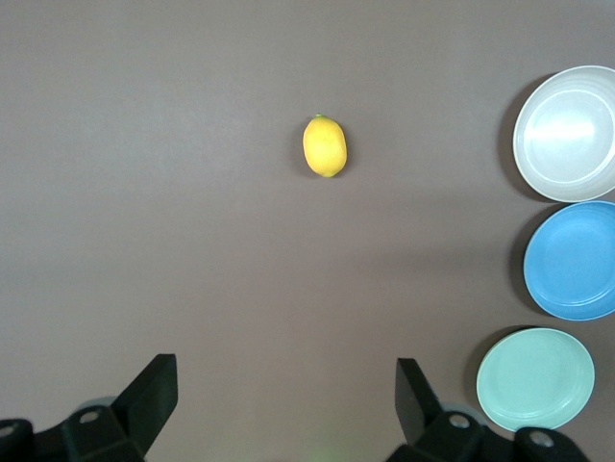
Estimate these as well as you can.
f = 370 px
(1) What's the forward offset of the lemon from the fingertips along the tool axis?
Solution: 37.7 cm
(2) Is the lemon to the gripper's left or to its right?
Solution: Right
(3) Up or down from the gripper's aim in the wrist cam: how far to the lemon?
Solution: Up by 17.0 cm
